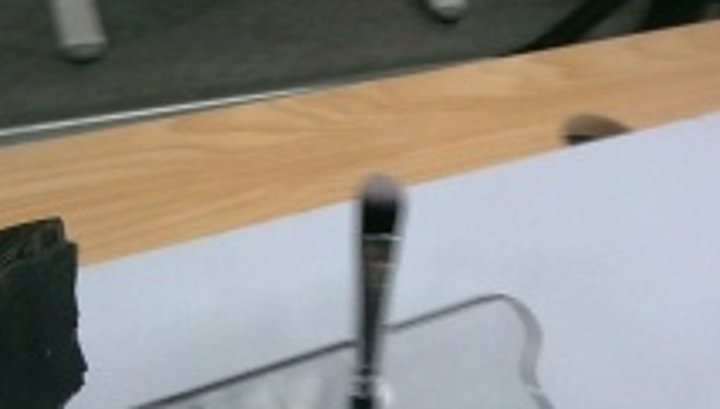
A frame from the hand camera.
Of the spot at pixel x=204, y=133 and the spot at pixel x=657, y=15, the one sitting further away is the spot at pixel x=657, y=15.
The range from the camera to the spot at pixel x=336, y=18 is 1.52 metres.
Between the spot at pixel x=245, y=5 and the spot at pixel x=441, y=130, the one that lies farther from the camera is the spot at pixel x=245, y=5.
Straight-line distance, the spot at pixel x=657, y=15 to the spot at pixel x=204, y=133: 1.35 metres.
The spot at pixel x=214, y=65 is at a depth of 1.37 metres.
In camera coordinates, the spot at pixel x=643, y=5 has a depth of 1.57 metres.
